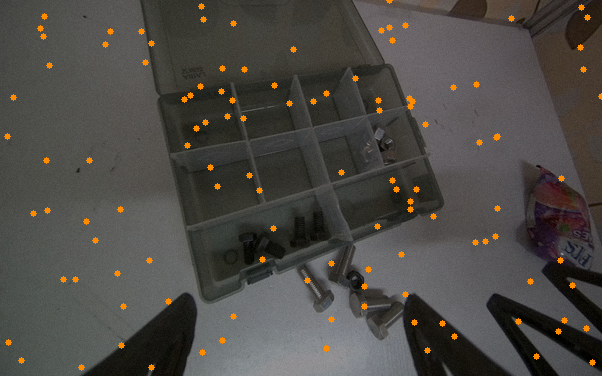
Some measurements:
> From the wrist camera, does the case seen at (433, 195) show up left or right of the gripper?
right
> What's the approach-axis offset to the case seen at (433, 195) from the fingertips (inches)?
7.1
